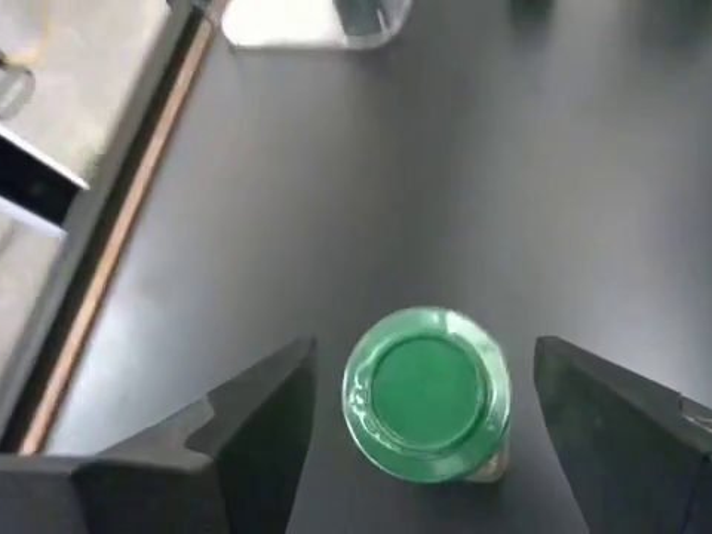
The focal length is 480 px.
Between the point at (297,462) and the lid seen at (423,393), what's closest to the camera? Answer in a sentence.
In this photo, of the point at (297,462) and the lid seen at (423,393), the one closer to the camera is the point at (297,462).
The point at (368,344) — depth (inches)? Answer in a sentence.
The camera is separated from the point at (368,344) by 5.2 in.
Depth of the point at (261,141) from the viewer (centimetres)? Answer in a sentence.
The camera is separated from the point at (261,141) by 31.6 cm.
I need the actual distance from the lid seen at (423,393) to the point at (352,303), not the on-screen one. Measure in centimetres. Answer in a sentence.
A straight line from the lid seen at (423,393) to the point at (352,303) would be 13.7 cm long.
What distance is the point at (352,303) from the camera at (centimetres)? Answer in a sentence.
The range from the camera to the point at (352,303) is 25.6 cm.
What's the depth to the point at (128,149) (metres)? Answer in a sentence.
Along the camera's viewing axis, the point at (128,149) is 0.332 m out.
